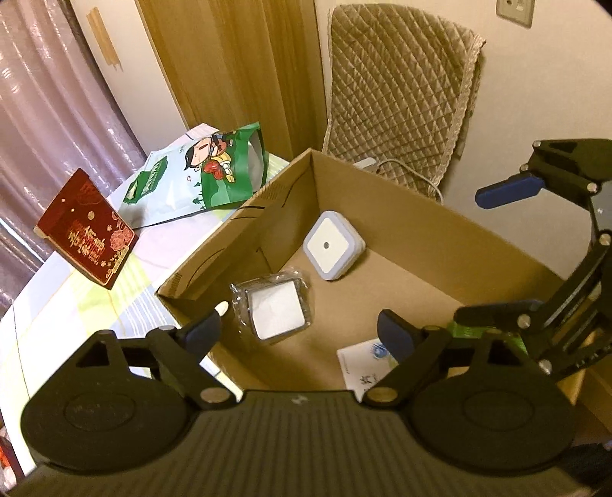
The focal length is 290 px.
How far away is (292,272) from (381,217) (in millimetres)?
116

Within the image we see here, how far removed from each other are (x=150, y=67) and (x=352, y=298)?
2.133ft

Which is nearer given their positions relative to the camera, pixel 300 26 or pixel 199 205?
pixel 199 205

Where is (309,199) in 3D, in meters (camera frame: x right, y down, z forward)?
(0.011, -0.053, 0.335)

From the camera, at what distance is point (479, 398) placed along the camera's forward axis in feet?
0.17

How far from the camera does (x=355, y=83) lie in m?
0.70

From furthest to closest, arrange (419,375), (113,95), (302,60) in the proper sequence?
1. (113,95)
2. (302,60)
3. (419,375)

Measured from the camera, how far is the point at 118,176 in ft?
4.06

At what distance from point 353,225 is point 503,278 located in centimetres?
18.7

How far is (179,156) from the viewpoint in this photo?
442mm

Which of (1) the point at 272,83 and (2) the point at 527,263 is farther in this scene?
(1) the point at 272,83

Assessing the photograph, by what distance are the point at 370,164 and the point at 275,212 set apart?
606 millimetres

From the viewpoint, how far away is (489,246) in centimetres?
21.0

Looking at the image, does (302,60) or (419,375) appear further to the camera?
(302,60)

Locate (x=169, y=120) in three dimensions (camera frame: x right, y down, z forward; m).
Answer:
(-0.355, -0.336, 0.667)

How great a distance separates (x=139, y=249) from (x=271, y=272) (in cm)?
23.8

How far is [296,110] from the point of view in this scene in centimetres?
84.8

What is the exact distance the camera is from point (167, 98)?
0.57m

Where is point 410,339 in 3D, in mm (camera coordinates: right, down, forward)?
(43, 37, 101)

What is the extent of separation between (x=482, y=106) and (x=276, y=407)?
779 millimetres

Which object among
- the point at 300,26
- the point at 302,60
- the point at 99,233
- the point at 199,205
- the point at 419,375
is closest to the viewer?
the point at 419,375

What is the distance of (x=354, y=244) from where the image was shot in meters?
0.30

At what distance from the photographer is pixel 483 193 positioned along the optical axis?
0.18 meters
